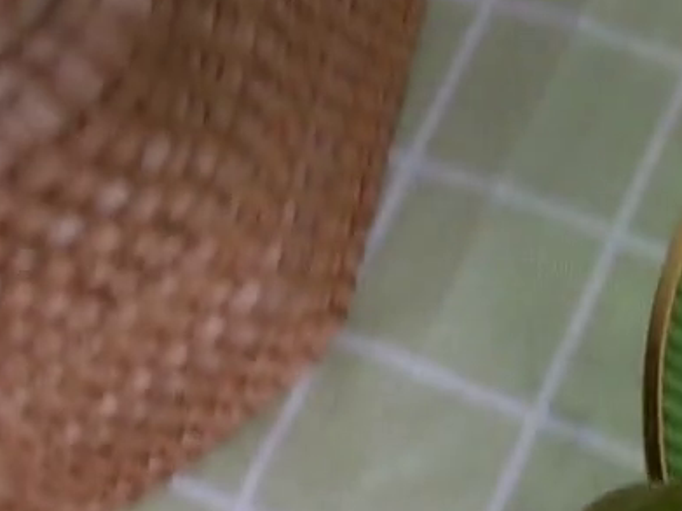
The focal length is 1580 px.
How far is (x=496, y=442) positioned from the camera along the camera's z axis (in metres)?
0.30

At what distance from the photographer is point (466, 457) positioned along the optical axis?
0.30 m

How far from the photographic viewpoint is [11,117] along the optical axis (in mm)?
219

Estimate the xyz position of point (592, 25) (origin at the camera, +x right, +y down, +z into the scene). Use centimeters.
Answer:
(5.4, -5.0, 34.5)

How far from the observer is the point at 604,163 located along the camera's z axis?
328 mm

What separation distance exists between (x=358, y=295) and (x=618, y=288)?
54 millimetres

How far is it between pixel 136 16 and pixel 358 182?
4.21 inches

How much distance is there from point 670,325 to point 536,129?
0.256 feet

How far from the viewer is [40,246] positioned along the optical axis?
9.45 inches

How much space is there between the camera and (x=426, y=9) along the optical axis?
350 millimetres

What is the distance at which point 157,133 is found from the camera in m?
0.24

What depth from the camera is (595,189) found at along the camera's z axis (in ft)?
1.07

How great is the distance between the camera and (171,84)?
237 mm

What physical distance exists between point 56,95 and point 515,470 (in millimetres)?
125

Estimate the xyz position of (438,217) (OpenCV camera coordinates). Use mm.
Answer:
(20, -8, 332)

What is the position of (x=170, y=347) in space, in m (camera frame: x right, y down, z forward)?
(-0.030, 0.016, 0.281)

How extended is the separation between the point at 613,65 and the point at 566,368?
0.231ft
